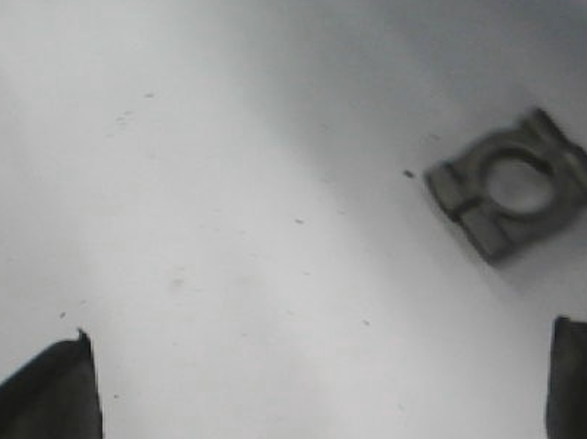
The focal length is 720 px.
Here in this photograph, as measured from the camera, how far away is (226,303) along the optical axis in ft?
0.934

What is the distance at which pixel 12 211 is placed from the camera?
0.317 meters

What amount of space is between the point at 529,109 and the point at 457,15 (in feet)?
0.175

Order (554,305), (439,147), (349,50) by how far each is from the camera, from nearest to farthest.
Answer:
(554,305) < (439,147) < (349,50)

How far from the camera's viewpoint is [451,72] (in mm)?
297

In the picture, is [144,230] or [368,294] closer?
[368,294]

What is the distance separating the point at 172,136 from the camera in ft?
1.028

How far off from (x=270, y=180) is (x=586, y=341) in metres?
0.203

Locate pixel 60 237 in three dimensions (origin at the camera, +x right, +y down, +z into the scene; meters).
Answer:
(-0.098, 0.008, 0.308)

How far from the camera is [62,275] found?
0.302 meters

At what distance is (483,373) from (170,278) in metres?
0.126

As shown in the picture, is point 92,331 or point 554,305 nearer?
point 554,305

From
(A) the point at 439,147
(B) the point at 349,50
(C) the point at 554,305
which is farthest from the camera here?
(B) the point at 349,50

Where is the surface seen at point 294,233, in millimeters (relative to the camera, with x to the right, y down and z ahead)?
(1, 6, 288)

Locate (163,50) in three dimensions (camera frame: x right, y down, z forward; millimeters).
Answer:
(-60, -77, 329)

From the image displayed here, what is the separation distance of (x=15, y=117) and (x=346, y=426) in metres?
0.202

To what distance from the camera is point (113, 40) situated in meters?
0.336

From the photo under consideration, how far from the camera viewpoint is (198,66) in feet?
1.058

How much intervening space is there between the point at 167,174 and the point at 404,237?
104 millimetres

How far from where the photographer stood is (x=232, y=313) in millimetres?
283

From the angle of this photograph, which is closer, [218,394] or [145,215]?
[218,394]

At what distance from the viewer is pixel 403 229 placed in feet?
0.918
